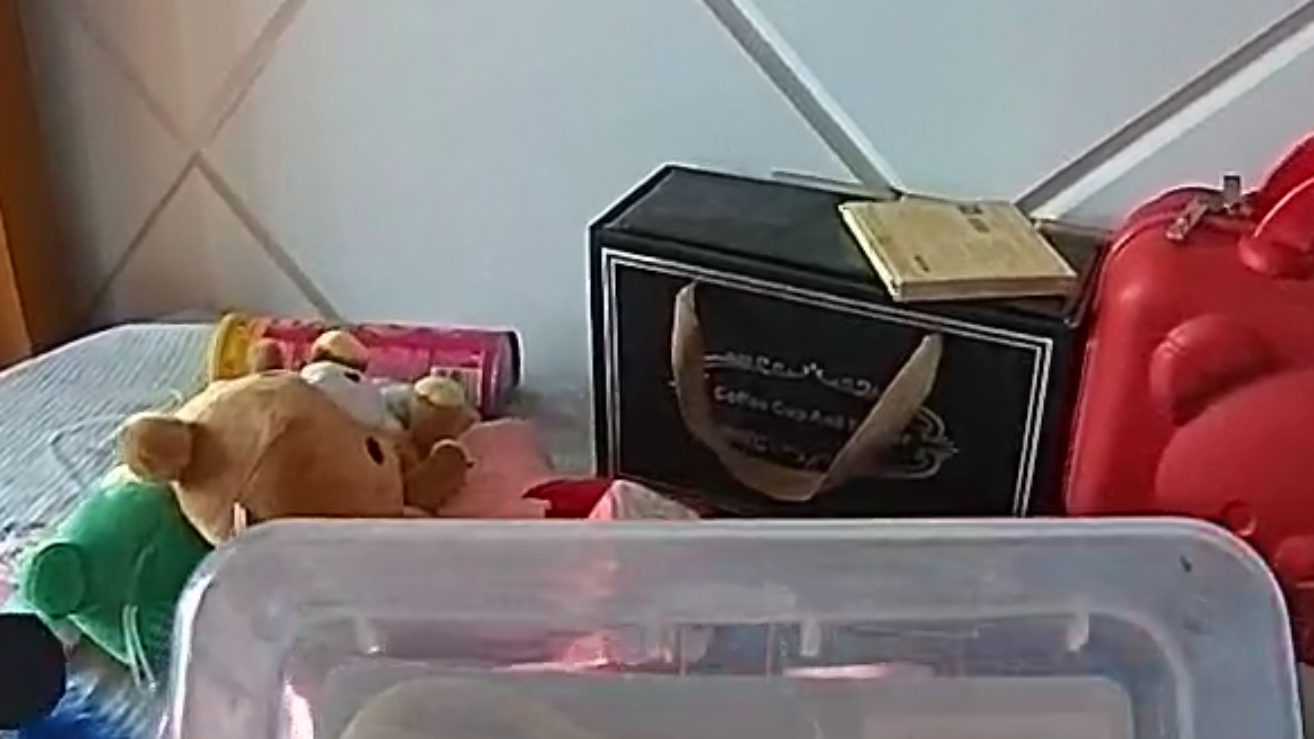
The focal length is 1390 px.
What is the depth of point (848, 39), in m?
0.800
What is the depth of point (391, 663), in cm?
9.9
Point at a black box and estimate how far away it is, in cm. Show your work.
Location: (758, 370)
Opposite edges: (596, 324), (1074, 391)
Size in the image = √((1074 - 596)² + (391 - 324)²) = 483 px
True size ≈ 27.7 cm
Depth = focal length × true size / size in the image = 1390 × 27.7 / 483 = 79.7 cm
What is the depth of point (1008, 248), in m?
0.740
